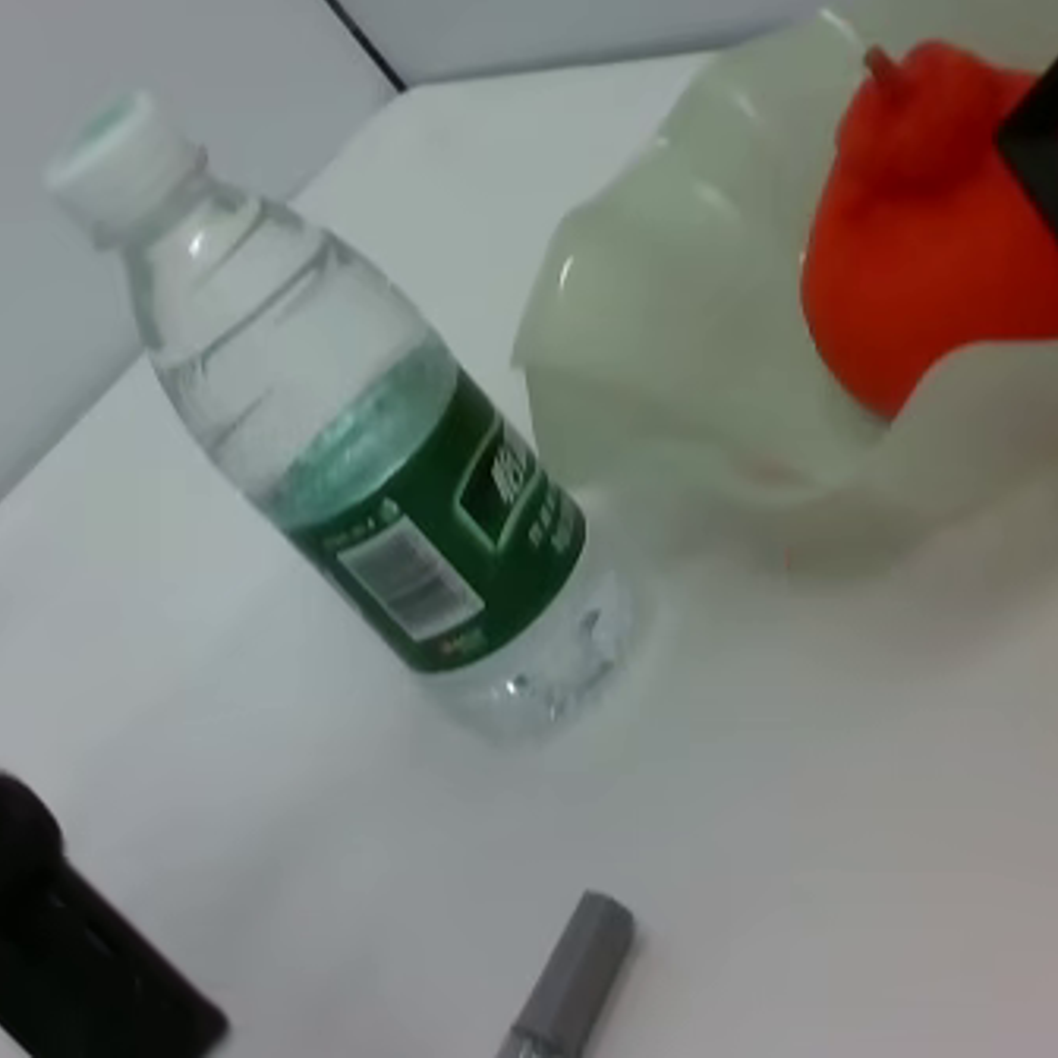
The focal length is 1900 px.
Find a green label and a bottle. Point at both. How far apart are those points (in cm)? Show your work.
Green label: pixel (461, 552), depth ≈ 44.1 cm
Bottle: pixel (307, 379), depth ≈ 42.7 cm
Difference in the image plane ≈ 5.4 cm
Depth difference = 44.1 - 42.7 = 1.4 cm
Straight-line distance = √(difference in the image plane² + depth difference²) = √(5.4² + 1.4²) = 5.6 cm
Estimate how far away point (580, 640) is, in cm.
45.9
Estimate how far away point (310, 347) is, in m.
0.427
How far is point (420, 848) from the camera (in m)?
0.465
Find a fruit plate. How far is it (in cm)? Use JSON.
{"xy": [662, 347], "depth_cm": 50.3}
